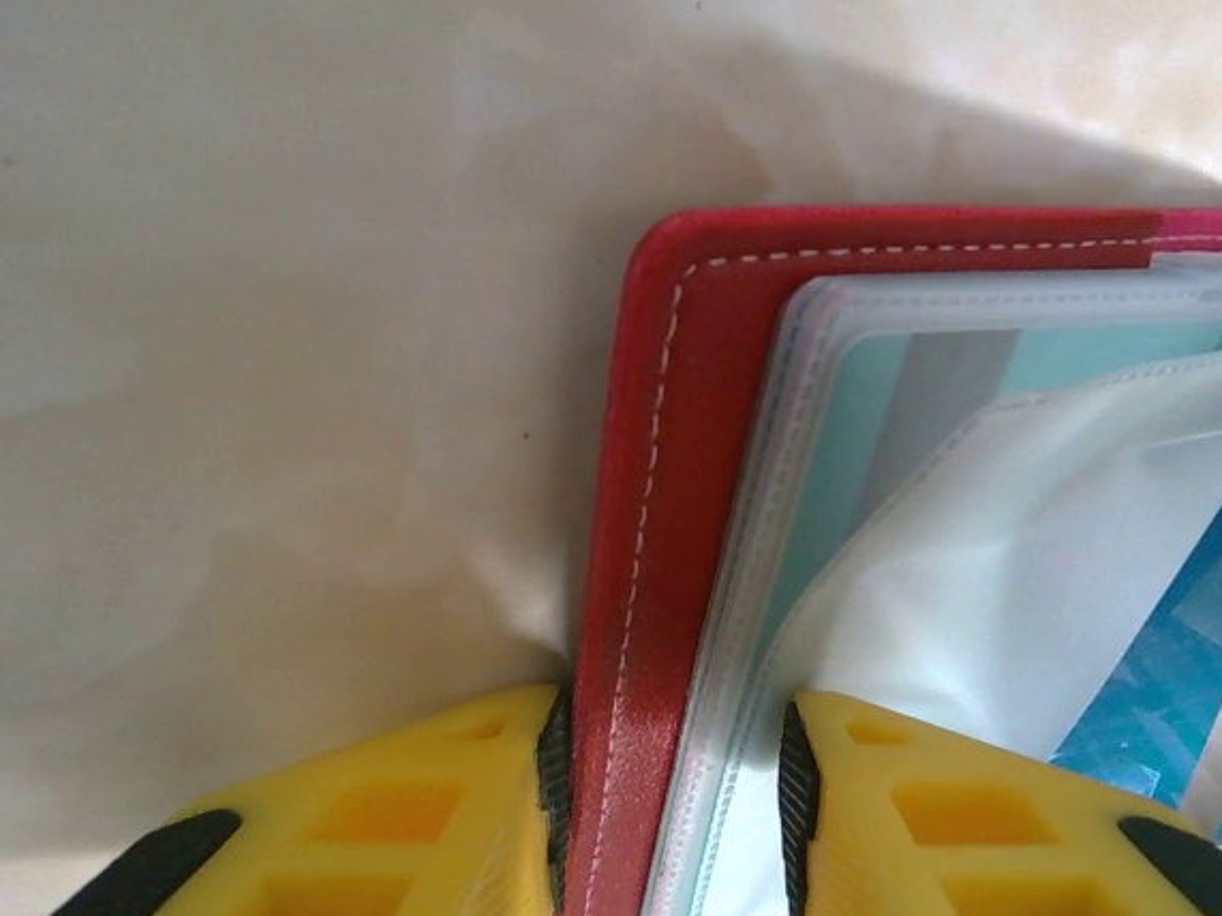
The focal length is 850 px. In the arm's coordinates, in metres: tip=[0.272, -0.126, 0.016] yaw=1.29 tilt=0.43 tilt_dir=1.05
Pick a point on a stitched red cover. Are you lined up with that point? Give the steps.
Stitched red cover: at (711, 283)
Going straight down, the gripper lands at: (677, 727)
Error right in the picture ≈ 0.001 m
Error up in the picture ≈ 0.053 m
Picture right, in the arm's axes = (cos(yaw), sin(yaw)) = (cos(1.29), sin(1.29)) = (0.277, 0.961)
Picture up, in the arm's axes = (-sin(yaw), cos(yaw)) = (-0.961, 0.277)
Move = error right × picture right + error up × picture up = 0.001 × (0.277, 0.961) + 0.053 × (-0.961, 0.277) = (-0.051, 0.016) m
Goal = tip + move = (0.272, -0.126) + (-0.051, 0.016) = (0.221, -0.110) m
Length of the move = √((-0.051)² + 0.016²) = 0.053 m
Lined up (within 0.02 m)? 0.053 ≥ 0.02, so no
